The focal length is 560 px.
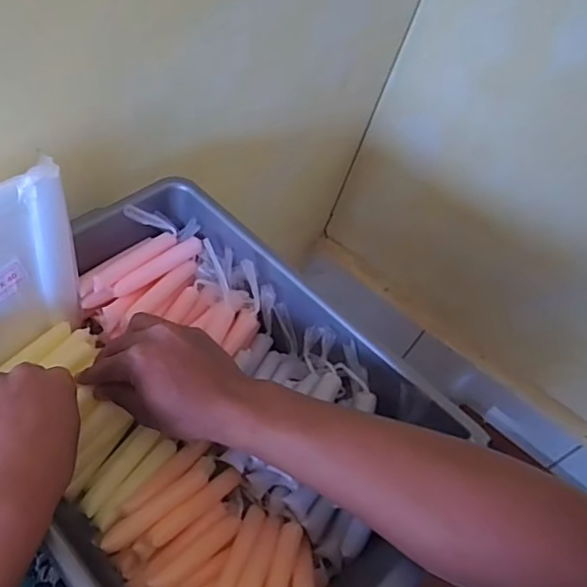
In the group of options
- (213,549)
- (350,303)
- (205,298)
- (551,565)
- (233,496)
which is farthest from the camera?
(350,303)

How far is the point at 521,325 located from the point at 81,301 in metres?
0.78

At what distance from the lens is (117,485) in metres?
0.45

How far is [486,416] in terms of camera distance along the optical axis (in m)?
1.08

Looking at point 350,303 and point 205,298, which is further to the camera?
point 350,303

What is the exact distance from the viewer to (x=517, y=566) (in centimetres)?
34.9

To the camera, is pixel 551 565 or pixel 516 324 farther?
pixel 516 324

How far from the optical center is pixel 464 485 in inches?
14.19

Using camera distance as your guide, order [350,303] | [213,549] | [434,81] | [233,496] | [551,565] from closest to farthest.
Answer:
[551,565]
[213,549]
[233,496]
[434,81]
[350,303]

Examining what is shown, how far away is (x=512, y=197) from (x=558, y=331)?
0.23 metres

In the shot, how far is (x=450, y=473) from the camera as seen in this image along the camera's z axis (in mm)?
365

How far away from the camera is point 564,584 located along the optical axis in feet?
1.12

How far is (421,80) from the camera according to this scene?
1.00 meters

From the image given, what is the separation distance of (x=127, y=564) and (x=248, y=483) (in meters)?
0.12

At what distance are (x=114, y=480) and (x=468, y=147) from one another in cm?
77.9

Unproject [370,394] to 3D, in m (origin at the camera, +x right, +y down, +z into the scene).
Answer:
(0.057, 0.087, 0.496)

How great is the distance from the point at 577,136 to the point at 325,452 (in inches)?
24.18

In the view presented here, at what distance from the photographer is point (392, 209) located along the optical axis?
3.748ft

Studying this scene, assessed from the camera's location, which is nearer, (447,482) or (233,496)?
(447,482)

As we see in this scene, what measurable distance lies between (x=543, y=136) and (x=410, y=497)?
0.65 metres

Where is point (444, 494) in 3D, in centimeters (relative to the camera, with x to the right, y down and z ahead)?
(8.5, 12.2, 36.0)

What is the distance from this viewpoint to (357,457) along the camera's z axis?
1.234 ft

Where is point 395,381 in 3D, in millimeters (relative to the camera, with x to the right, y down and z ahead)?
(74, 73, 480)
